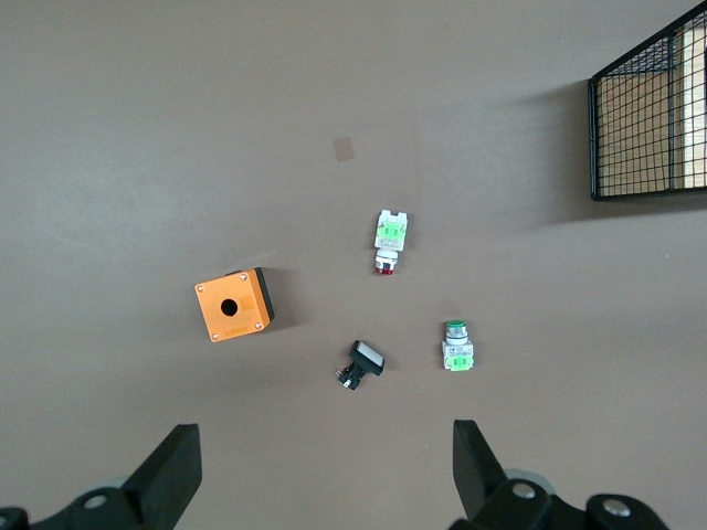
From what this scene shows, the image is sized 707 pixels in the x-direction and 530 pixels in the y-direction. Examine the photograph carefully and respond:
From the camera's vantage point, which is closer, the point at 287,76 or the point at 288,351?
the point at 287,76

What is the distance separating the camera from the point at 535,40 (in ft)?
1.773

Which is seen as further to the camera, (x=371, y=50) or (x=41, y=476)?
(x=41, y=476)

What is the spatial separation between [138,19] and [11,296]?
1.401 feet

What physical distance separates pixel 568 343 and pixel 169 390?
0.570 m

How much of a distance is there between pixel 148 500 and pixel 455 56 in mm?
578

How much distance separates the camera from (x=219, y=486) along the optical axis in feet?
2.086

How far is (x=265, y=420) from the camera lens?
619 mm

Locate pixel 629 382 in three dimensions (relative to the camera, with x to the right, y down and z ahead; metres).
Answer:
(0.378, 0.157, 0.590)

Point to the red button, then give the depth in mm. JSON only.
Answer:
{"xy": [390, 240], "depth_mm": 552}

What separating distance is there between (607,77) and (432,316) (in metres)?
0.374

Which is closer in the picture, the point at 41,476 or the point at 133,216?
the point at 133,216

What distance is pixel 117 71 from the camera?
0.566 m

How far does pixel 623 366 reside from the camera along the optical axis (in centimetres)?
58.7

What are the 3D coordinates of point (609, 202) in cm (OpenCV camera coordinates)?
(33.3, -8.9, 56.1)

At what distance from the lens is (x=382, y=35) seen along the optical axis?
1.796 feet

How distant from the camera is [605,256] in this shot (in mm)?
570

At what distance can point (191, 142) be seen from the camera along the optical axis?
1.884ft
